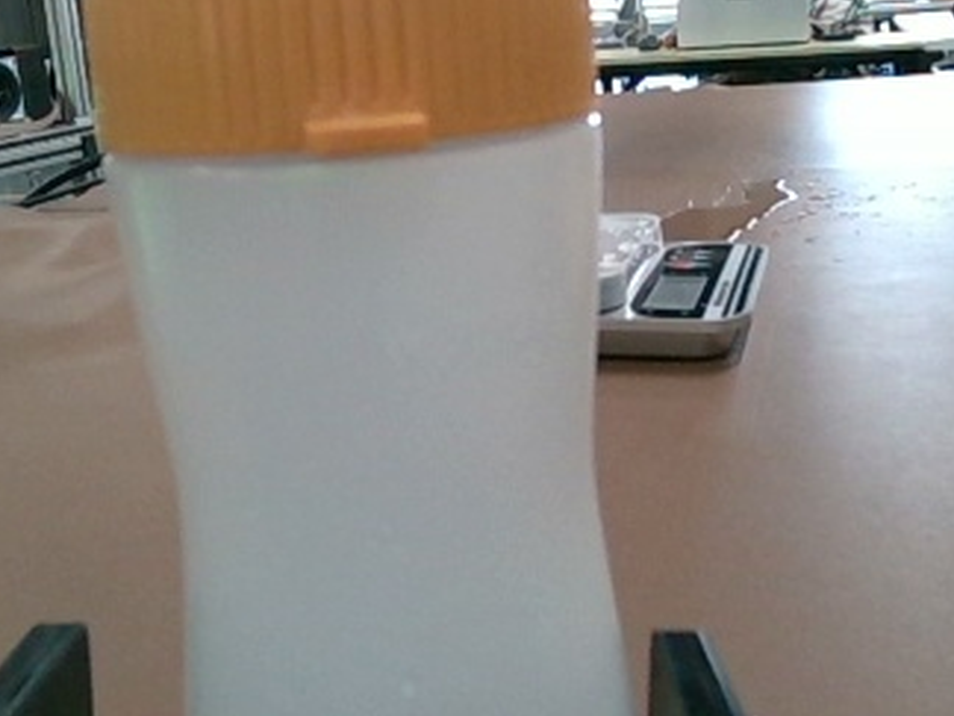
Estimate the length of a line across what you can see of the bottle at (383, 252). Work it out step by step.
True size ≈ 3.8 cm
Endpoints: (135, 278), (595, 230)
Apparent size = sqrt((595 - 135)^2 + (278 - 230)^2) = 462 px
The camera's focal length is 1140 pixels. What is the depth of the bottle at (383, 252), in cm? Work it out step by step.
Distance from the camera = focal length * true size / apparent size = 1140 * 3.8 / 462 = 9.4 cm
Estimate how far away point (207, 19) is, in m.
0.08
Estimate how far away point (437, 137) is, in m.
0.08
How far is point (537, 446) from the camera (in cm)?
9.8
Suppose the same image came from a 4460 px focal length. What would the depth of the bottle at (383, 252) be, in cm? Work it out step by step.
Distance from the camera = focal length * true size / apparent size = 4460 * 3.8 / 462 = 36.7 cm
